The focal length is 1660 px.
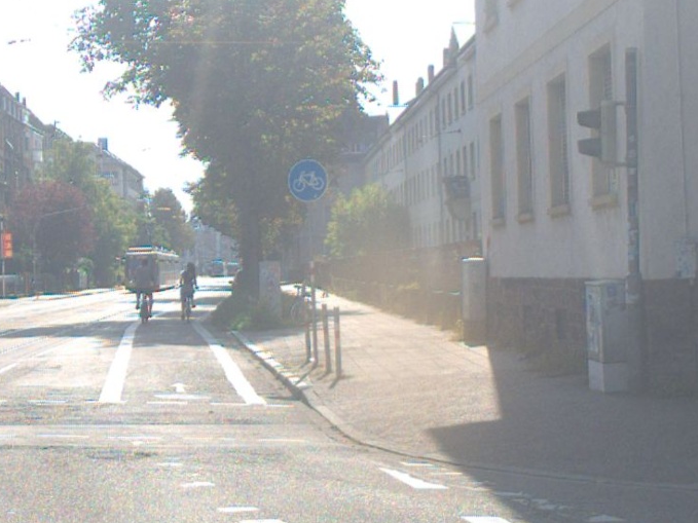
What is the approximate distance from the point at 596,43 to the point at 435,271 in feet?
61.3

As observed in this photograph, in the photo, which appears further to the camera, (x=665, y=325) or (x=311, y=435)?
(x=665, y=325)

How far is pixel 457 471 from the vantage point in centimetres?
1249

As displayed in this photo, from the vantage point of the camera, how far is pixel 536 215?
23.4m

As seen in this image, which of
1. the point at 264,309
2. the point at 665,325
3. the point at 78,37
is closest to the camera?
the point at 665,325

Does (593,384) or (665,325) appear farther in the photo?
(593,384)

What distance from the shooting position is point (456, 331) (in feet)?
94.1

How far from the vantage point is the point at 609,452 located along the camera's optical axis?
13373 mm

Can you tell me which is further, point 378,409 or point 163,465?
point 378,409

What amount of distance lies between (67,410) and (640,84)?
6.77 meters

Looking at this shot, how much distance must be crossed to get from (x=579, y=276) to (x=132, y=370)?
753cm

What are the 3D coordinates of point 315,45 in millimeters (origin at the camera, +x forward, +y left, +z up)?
(46185, 943, 5722)

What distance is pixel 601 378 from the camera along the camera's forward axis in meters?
17.5

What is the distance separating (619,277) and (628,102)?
169cm

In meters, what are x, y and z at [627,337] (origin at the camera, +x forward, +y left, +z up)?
(17.12, -2.81, -0.74)

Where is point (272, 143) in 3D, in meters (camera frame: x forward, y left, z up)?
(46.07, 2.13, 3.13)

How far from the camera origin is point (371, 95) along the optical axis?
56698mm

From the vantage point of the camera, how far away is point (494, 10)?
27.3 meters

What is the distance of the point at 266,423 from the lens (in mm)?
16576

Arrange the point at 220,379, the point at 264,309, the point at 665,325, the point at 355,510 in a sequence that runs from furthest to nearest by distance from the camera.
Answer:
the point at 264,309
the point at 220,379
the point at 665,325
the point at 355,510

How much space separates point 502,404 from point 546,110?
21.3 ft

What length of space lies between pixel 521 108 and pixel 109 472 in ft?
44.2

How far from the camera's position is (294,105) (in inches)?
1786
